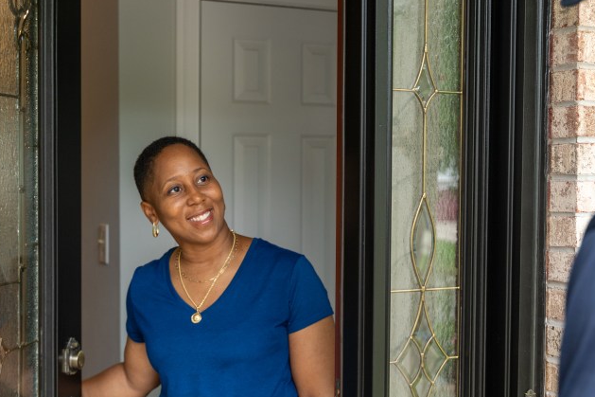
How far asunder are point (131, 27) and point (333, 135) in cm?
91

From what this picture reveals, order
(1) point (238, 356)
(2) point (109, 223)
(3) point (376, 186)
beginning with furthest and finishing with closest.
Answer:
(2) point (109, 223) > (1) point (238, 356) > (3) point (376, 186)

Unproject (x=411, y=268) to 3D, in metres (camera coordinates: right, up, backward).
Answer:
(0.25, -0.16, -2.00)

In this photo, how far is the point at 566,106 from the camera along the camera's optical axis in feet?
6.42

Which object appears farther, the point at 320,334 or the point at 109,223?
the point at 109,223

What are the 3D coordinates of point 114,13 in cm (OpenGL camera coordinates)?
(-66, 66, -322)

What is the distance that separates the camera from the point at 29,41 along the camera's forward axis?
2039 mm

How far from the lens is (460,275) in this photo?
2042 millimetres

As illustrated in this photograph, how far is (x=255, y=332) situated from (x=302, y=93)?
4.87 feet

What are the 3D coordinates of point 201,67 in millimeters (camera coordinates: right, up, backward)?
(-359, 485, -3330)

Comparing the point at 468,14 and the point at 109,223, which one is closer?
the point at 468,14

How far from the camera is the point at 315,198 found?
3598 millimetres

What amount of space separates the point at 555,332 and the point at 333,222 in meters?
1.70

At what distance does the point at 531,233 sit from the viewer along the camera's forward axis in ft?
6.53

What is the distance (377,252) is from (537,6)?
66 cm

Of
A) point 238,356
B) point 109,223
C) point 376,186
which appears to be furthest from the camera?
point 109,223

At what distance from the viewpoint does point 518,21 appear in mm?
1981

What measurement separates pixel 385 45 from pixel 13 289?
3.26ft

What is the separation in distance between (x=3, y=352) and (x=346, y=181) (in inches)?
33.7

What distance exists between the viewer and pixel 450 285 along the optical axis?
2.04 meters

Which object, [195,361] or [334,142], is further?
[334,142]

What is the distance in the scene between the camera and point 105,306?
3.36m

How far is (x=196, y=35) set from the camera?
330 cm
